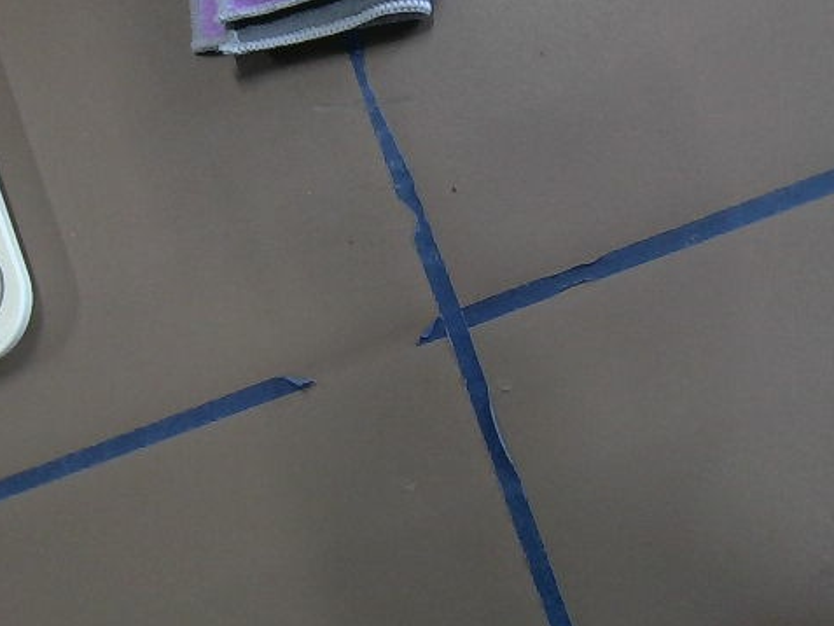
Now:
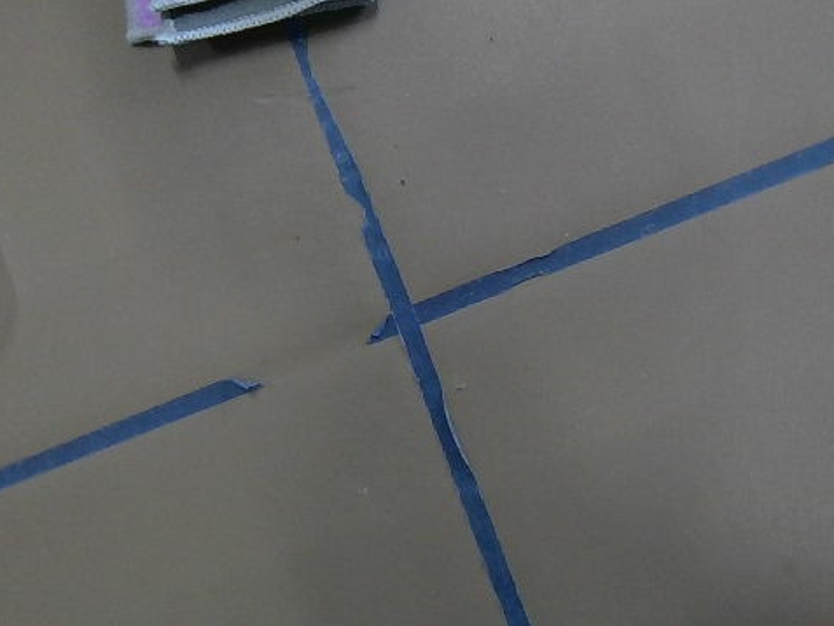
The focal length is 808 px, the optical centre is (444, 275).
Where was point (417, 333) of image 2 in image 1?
[464, 335]
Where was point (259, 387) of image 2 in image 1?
[311, 384]
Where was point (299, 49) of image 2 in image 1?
[356, 61]
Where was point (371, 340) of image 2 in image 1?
[420, 341]
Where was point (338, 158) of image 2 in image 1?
[392, 165]
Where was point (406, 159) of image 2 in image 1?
[457, 168]
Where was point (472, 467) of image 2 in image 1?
[516, 467]
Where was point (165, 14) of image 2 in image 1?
[229, 26]
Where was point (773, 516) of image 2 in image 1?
[811, 521]
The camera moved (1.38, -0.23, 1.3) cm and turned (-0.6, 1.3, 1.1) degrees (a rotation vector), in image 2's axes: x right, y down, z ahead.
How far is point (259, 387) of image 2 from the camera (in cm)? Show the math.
In image 1: (311, 384)
Lens distortion: small
Corrected for the turn = (311, 384) rotated by (0.6, -1.3, -1.1) degrees = (294, 379)
Shift in x = 294 − 259 = 35 px
Pixels from centre = 294 − 444 = -150 px
Depth = (focal length × move right − pixels from centre × move ahead) ÷ shift = (808 × 1.38 − (-150) × 1.3) ÷ 35 = (1115.04 − (-195)) ÷ 35 = 1310.04 ÷ 35 = 37.4 cm
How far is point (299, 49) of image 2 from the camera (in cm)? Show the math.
In image 1: (356, 61)
Lens distortion: small
Corrected for the turn = (356, 61) rotated by (0.6, -1.3, -1.1) degrees = (333, 53)
Shift in x = 333 − 299 = 34 px
Pixels from centre = 333 − 444 = -111 px
Depth = (focal length × move right − pixels from centre × move ahead) ÷ shift = (808 × 1.38 − (-111) × 1.3) ÷ 34 = (1115.04 − (-144.3)) ÷ 34 = 1259.34 ÷ 34 = 37.0 cm
